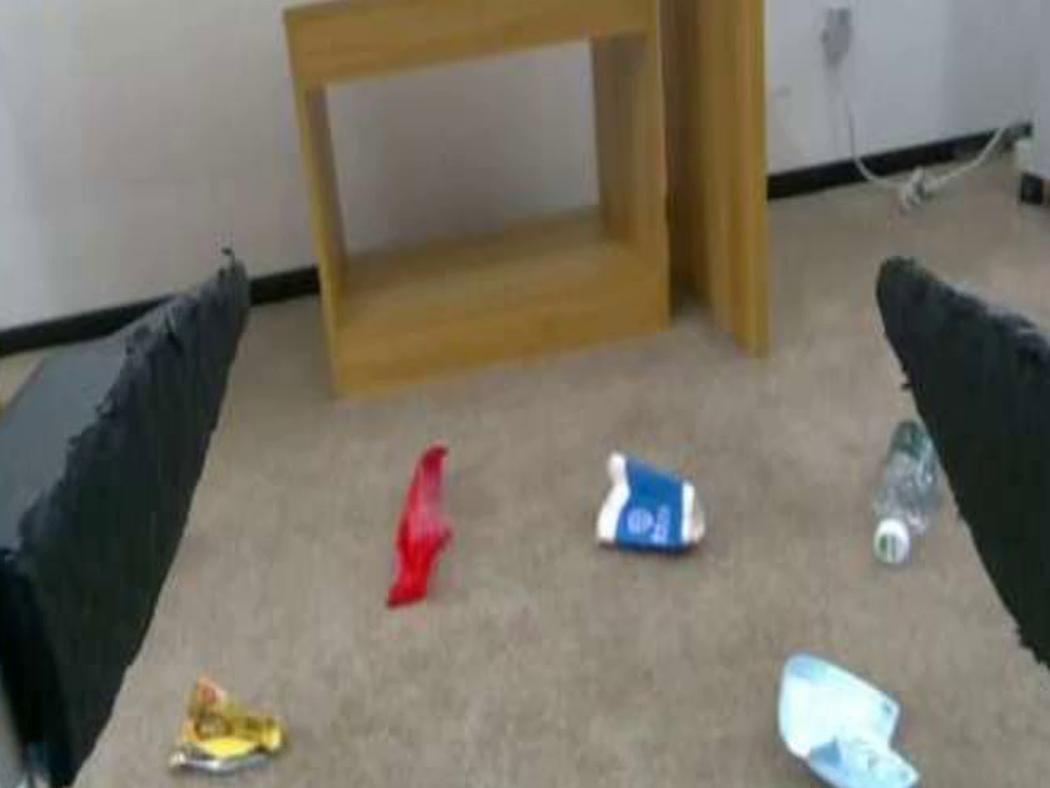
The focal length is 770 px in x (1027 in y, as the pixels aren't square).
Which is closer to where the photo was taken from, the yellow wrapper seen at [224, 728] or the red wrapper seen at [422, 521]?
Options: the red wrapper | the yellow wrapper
the yellow wrapper
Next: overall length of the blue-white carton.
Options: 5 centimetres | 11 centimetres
11 centimetres
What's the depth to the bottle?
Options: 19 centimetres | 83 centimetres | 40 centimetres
83 centimetres
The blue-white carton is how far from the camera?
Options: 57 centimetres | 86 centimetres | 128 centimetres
86 centimetres
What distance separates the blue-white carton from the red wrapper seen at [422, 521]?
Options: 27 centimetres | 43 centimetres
27 centimetres
